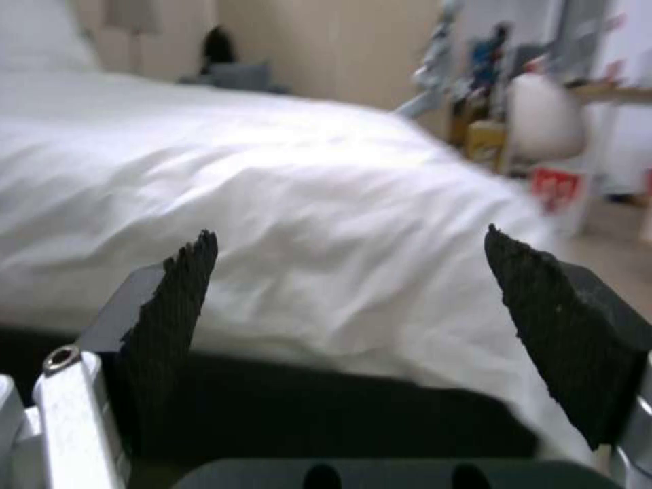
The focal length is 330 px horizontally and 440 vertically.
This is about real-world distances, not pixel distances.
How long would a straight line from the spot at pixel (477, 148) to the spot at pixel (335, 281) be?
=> 3371 mm
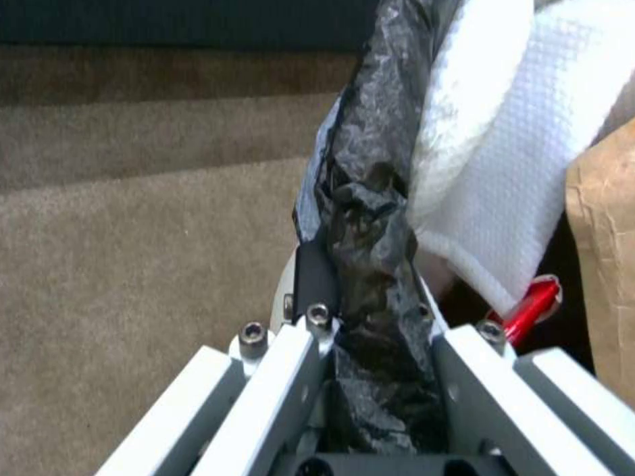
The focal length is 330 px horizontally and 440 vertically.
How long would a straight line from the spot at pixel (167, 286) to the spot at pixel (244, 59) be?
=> 396 mm
